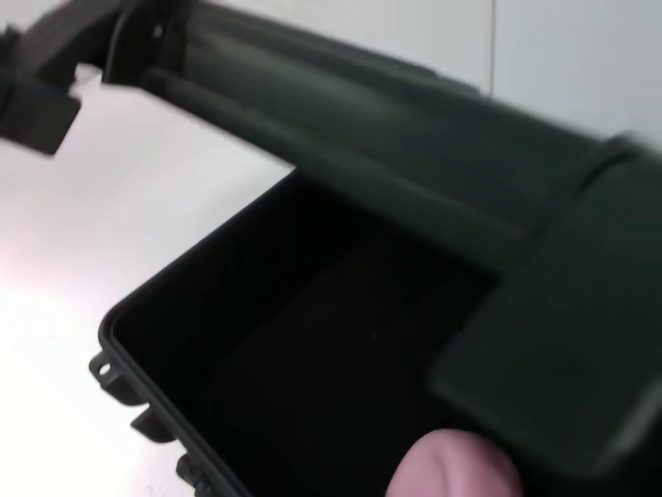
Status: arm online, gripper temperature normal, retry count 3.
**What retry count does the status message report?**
The retry count is 3.

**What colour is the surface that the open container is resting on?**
The surface is white.

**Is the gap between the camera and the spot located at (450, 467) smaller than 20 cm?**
No

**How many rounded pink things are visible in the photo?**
There is one rounded pink thing.

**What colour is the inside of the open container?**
Black.

